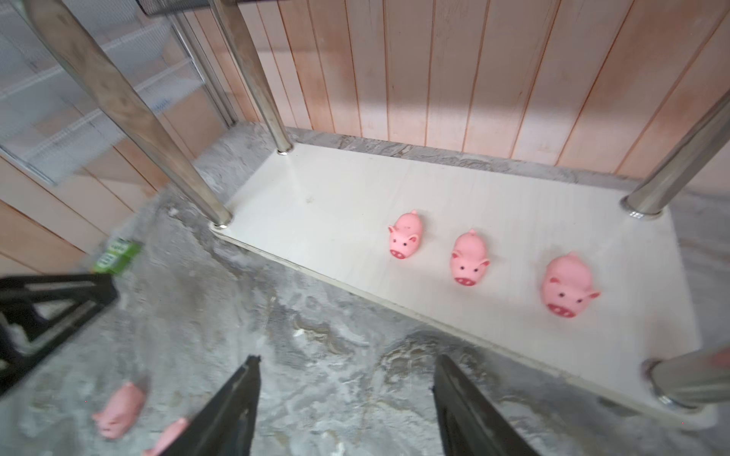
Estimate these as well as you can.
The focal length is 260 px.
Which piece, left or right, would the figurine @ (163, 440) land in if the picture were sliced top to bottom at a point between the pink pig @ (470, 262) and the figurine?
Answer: left
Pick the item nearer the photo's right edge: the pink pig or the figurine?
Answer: the pink pig
